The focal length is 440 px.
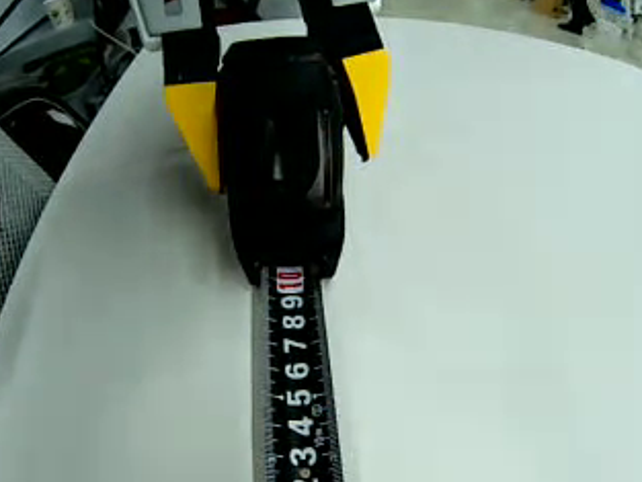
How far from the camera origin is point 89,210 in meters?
0.210

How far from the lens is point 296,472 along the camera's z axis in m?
0.115

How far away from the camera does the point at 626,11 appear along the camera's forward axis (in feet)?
10.584

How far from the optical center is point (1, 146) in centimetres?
23.0

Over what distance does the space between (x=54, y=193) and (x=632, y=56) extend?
14.066 ft

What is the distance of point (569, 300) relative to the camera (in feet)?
0.558

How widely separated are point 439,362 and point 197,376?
89 mm

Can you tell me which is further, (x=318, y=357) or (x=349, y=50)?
(x=349, y=50)

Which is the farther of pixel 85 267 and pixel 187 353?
pixel 85 267

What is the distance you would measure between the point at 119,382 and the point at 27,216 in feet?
0.540

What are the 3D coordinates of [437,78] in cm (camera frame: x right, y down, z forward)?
(9.3, -13.3, 32.6)

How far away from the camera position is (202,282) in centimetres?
17.6

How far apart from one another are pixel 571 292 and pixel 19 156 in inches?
13.38

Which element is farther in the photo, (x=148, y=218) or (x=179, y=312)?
(x=148, y=218)

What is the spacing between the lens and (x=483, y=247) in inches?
7.46

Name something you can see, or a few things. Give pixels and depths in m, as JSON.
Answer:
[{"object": "short drawn-out blade", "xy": [300, 390], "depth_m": 0.135}]

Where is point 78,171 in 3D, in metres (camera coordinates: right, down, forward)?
(-0.149, -0.049, 0.240)

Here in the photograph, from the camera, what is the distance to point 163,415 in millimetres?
136
